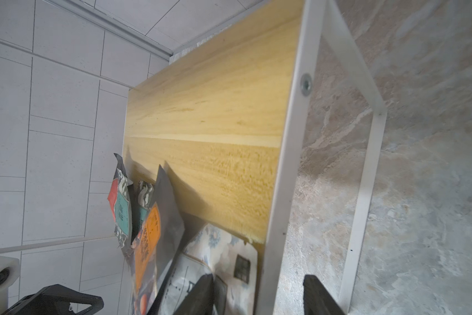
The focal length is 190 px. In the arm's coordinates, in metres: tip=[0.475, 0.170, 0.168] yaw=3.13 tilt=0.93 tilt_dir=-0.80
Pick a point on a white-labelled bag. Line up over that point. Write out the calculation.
White-labelled bag: at (207, 247)
Going straight down, the gripper lands at: (258, 282)
Offset right in the picture ≈ -0.018 m
Offset up in the picture ≈ 0.017 m
Picture right, in the arm's axes = (cos(yaw), sin(yaw)) = (cos(3.13), sin(3.13)) = (-1.000, 0.012)
Picture up, in the arm's axes = (-sin(yaw), cos(yaw)) = (-0.012, -1.000)
Move = offset right × picture right + offset up × picture up = -0.018 × (-1.000, 0.012) + 0.017 × (-0.012, -1.000) = (0.018, -0.017) m
Target = tip + move = (0.475, 0.170) + (0.018, -0.017) = (0.493, 0.153) m
Length of the move = √(0.018² + (-0.017)²) = 0.025 m
Lined up before moving (within 0.02 m)? 0.025 ≥ 0.02, so no
